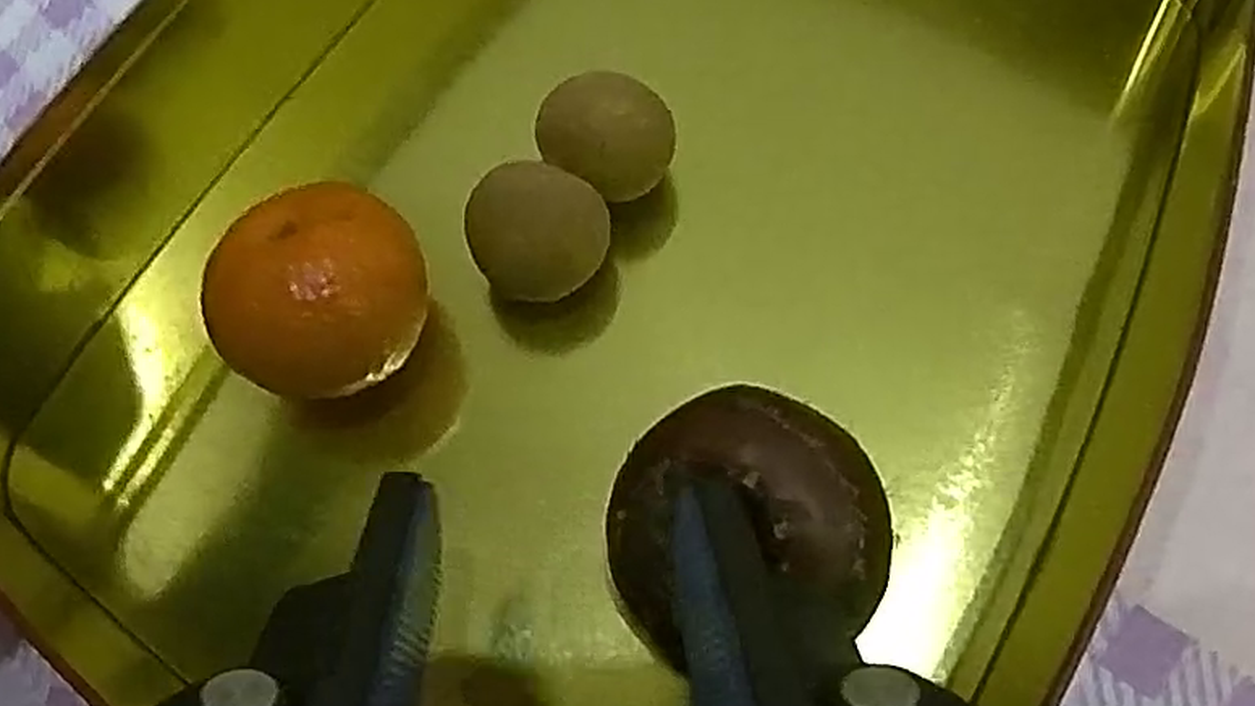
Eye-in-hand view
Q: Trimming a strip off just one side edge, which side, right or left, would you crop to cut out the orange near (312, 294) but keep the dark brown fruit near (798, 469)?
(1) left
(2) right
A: 1
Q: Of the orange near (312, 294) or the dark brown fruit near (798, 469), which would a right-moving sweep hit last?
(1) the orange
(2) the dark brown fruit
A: 2
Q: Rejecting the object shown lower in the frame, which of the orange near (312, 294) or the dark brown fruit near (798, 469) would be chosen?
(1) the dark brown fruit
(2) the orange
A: 2
